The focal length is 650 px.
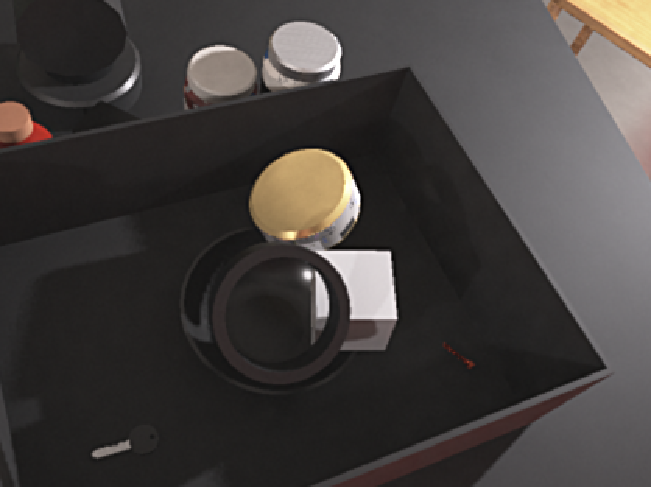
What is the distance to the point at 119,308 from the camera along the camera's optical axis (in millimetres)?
528

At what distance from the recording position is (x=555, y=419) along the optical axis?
0.556 m

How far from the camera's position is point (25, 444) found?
0.458 metres

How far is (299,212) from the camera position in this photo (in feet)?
1.636

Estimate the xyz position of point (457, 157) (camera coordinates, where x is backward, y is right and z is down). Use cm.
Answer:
(-54.4, 10.7, -7.0)

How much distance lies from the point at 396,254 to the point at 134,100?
0.996ft

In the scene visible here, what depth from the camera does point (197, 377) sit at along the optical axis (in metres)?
0.511

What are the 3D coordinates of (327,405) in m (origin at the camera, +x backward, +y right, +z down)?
(-0.520, 0.002, 0.131)

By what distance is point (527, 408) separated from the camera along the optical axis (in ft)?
1.407

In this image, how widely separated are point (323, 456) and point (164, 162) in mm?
273

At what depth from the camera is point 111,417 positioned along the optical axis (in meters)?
0.481

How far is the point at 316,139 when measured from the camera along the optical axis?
1.985ft

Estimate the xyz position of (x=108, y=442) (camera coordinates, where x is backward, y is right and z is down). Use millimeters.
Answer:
(-471, -164, 150)

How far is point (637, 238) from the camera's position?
67.8cm
